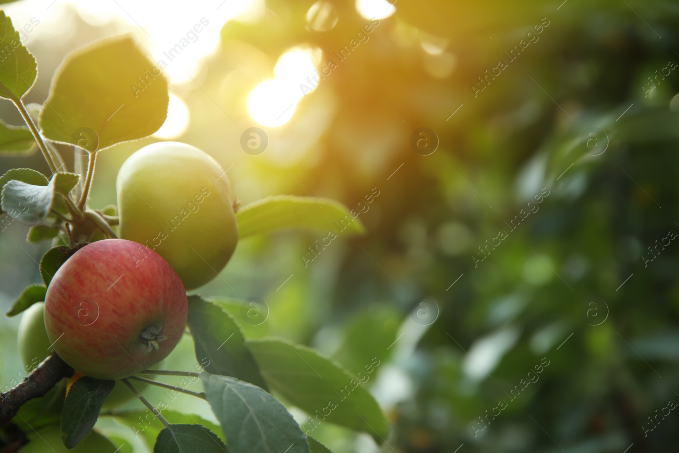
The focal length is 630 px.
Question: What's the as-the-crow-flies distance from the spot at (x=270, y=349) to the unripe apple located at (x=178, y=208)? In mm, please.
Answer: Taking depth into account, the spot at (x=270, y=349) and the unripe apple located at (x=178, y=208) are 96 mm apart.

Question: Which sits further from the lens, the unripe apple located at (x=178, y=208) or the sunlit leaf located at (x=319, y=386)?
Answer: Between the unripe apple located at (x=178, y=208) and the sunlit leaf located at (x=319, y=386), the one that lies farther from the camera is the sunlit leaf.

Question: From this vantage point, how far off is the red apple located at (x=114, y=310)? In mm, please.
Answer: The red apple located at (x=114, y=310) sits 267 mm from the camera.

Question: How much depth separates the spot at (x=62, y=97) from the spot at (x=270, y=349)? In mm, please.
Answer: From the viewpoint, the spot at (x=270, y=349) is farther than the spot at (x=62, y=97) by approximately 88 mm.

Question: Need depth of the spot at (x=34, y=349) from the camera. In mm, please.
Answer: The distance between the lens and the spot at (x=34, y=349) is 323 mm.

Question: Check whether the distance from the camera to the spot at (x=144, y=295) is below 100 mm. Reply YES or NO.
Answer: NO

